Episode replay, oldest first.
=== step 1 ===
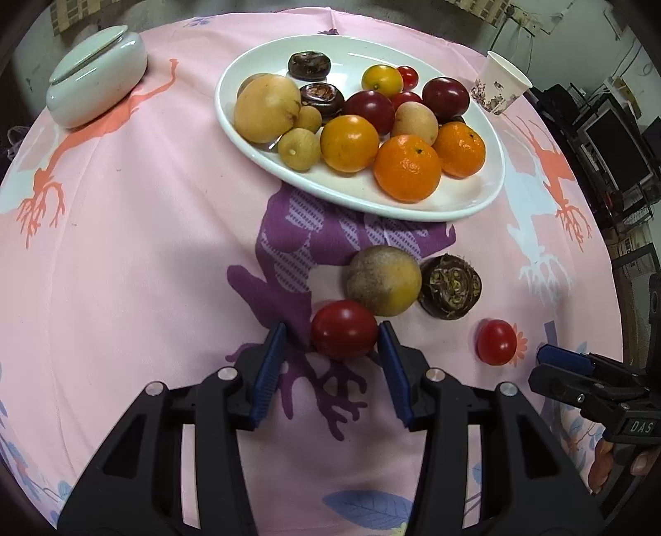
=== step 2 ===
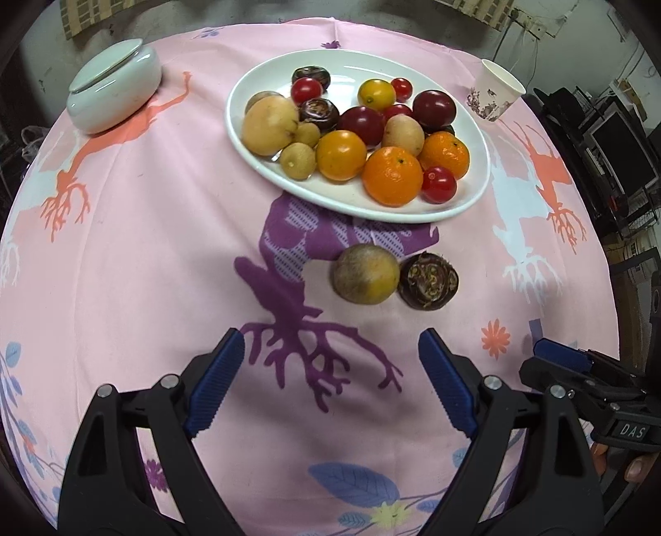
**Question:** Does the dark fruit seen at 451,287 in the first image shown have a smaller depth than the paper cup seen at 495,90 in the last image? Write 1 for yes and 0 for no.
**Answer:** 1

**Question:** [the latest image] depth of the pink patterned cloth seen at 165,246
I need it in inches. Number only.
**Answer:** 6.2

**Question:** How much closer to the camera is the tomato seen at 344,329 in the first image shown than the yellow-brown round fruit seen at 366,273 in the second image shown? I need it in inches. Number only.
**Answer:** 1.4

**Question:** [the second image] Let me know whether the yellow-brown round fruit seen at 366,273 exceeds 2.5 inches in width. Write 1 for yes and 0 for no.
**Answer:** 0

